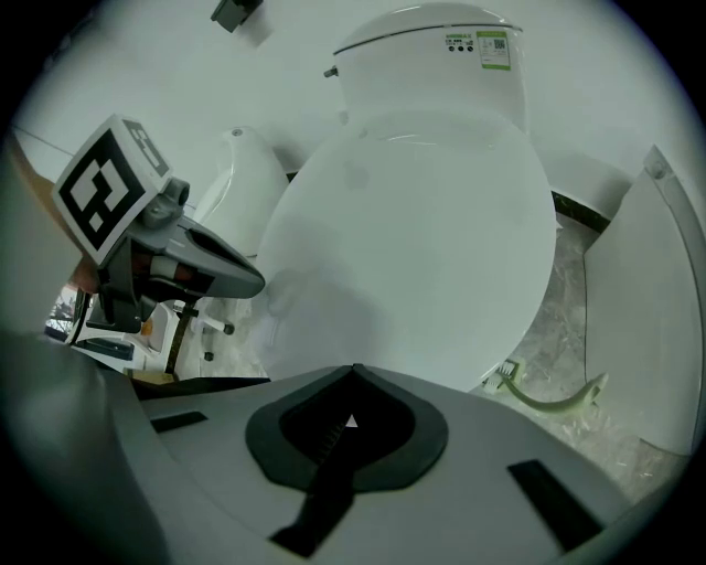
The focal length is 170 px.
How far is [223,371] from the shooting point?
0.792 m

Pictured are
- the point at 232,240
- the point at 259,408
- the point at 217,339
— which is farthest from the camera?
the point at 217,339

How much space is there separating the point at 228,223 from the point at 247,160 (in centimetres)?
32.5

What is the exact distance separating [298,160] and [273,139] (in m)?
0.221

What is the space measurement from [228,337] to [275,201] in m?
0.851

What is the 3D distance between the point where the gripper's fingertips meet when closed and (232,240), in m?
0.997

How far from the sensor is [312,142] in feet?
2.530

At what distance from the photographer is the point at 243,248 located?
87.4cm

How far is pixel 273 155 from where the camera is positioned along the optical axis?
72.0 cm

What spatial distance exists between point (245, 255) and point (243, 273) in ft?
3.286

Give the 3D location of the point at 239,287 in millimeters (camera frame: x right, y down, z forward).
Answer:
(-103, 1, 133)

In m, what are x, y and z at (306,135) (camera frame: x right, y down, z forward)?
(-0.272, -0.842, 0.728)

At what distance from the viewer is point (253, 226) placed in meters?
0.819

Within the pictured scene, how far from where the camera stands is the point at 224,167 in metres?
0.708

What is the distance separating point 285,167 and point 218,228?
0.731 meters

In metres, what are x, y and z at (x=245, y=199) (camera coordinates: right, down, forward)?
(-0.550, -0.437, 0.699)

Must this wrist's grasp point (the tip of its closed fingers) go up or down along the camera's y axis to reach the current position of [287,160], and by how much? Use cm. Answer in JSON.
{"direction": "up", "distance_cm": 94.2}

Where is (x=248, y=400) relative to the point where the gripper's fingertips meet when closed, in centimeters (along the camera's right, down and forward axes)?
(-3.9, -0.3, -4.9)

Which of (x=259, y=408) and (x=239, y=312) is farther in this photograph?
(x=239, y=312)

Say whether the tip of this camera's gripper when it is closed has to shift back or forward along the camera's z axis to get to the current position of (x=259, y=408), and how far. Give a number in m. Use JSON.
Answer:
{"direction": "back", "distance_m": 0.053}

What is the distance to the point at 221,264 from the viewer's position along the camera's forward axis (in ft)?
0.379

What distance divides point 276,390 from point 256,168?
0.979 meters

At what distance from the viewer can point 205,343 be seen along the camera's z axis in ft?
2.979

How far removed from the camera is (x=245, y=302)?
0.890 m

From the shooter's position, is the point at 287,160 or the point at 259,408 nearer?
the point at 259,408

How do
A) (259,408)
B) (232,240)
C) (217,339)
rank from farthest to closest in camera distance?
(217,339) > (232,240) > (259,408)
